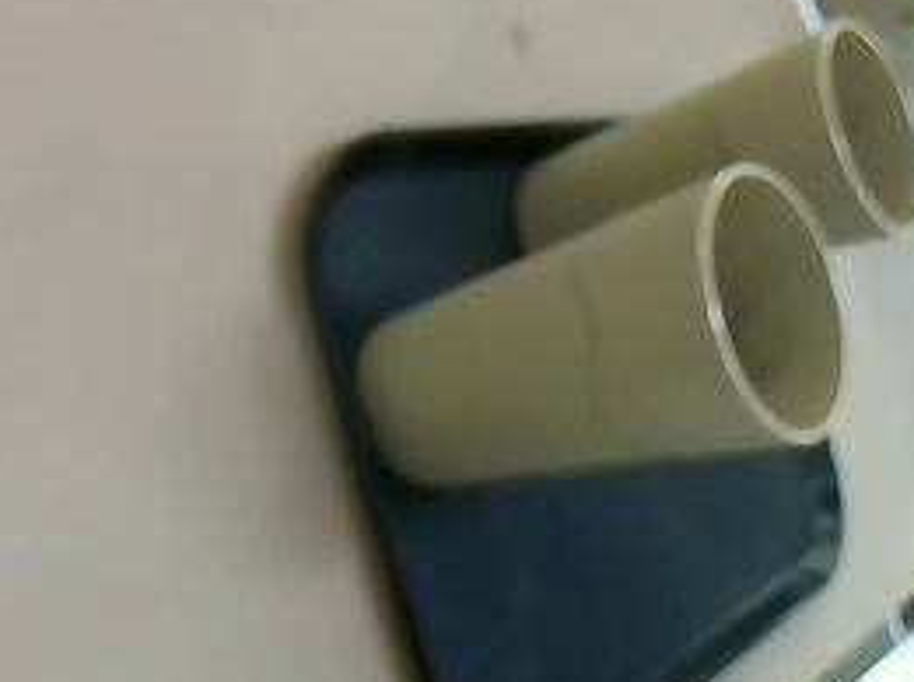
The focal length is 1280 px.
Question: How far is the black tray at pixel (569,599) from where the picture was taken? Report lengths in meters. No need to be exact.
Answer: Roughly 0.52 m

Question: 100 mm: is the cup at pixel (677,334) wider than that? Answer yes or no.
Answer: No

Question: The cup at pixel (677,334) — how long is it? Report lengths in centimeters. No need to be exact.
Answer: Roughly 17 cm

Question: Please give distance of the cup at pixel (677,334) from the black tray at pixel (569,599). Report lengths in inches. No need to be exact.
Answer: Roughly 8 in

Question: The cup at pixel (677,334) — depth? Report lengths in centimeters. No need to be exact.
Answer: Roughly 35 cm

